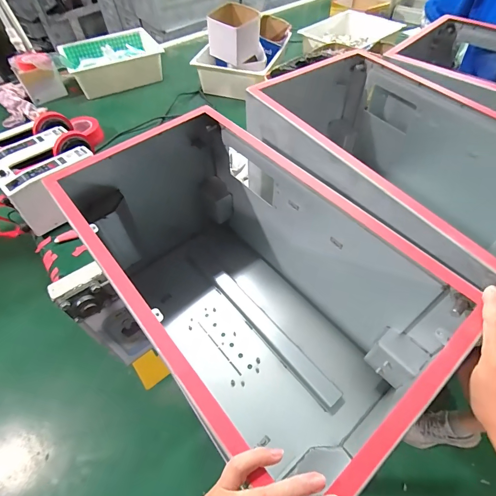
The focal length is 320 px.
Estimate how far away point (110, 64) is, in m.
1.261
